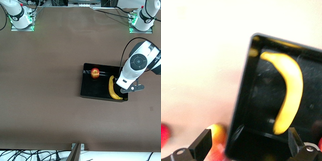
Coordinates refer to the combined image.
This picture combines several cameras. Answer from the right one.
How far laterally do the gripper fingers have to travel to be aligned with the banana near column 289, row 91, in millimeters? right by 76 millimeters
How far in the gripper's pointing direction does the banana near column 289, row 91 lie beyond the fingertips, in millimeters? about 114 millimeters
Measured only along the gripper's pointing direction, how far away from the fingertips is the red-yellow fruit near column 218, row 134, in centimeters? about 14.6 centimeters
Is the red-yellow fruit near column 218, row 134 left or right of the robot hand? left
